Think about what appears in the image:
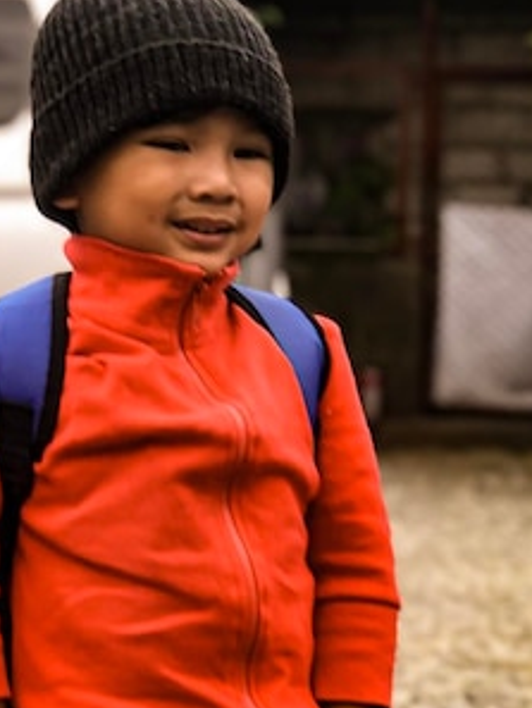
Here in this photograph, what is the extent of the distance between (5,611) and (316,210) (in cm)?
906

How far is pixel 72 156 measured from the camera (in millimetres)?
1623

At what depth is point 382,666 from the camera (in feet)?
5.60

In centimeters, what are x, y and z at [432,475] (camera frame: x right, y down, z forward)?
(79, 58, 808)

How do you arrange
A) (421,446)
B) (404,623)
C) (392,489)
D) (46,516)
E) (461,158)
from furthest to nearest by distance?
(461,158), (421,446), (392,489), (404,623), (46,516)

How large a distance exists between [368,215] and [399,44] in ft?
4.81

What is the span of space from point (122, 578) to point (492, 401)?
8.60 metres

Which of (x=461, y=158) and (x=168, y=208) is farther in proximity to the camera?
(x=461, y=158)

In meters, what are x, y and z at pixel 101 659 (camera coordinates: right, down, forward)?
(-0.15, 0.28, 1.55)

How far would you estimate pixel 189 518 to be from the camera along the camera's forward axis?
5.16ft

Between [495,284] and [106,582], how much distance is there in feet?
28.1

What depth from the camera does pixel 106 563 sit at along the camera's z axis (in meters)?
1.56

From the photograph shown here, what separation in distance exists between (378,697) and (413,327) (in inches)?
329

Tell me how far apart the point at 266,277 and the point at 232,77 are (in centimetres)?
583

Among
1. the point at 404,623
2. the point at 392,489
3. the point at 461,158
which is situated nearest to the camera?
the point at 404,623

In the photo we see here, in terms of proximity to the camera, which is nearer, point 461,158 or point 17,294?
point 17,294

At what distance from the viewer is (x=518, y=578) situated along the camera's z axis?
588 cm

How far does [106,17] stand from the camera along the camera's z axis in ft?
5.35

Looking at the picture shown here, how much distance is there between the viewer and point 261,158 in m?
1.68

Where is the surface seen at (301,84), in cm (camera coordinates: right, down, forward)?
(22, -168, 1071)

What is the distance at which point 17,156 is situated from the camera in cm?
705

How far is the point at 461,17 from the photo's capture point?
11.2 meters

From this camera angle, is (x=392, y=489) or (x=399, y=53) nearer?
(x=392, y=489)
